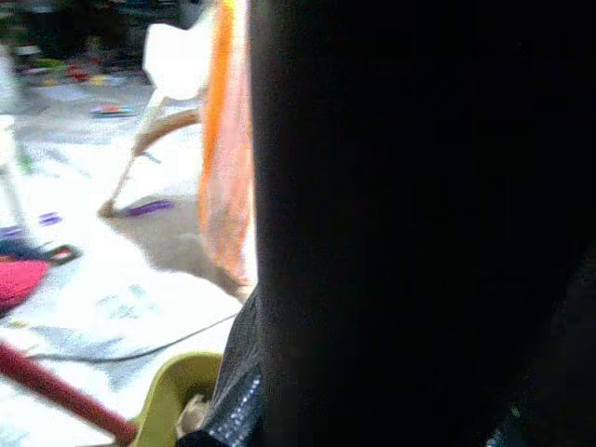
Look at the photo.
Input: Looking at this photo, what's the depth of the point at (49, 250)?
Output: I'd say 44.8 inches.
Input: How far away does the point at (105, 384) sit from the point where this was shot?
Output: Depth: 33.2 inches.
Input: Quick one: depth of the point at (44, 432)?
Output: It's about 29.7 inches away.
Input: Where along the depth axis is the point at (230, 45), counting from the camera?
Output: Around 33.6 inches.
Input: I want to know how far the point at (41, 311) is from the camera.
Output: 38.0 inches or so.
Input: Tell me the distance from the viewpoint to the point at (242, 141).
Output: I'd estimate 36.7 inches.
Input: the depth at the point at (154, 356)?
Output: 35.9 inches, roughly.
